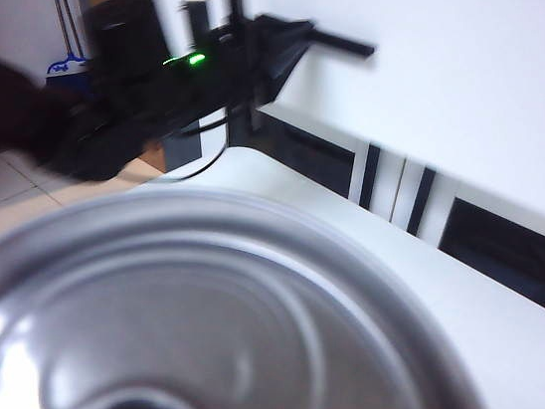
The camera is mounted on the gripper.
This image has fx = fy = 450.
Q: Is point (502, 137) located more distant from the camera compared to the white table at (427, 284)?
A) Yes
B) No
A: B
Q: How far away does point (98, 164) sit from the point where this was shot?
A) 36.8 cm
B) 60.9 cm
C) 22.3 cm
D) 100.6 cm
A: A
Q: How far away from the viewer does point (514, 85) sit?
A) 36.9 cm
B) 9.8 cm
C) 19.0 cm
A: A
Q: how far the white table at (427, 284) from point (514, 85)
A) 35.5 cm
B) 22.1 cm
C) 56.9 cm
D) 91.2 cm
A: B
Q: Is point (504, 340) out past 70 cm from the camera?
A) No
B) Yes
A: A
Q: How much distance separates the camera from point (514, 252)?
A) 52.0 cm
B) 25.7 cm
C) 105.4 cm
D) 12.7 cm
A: A
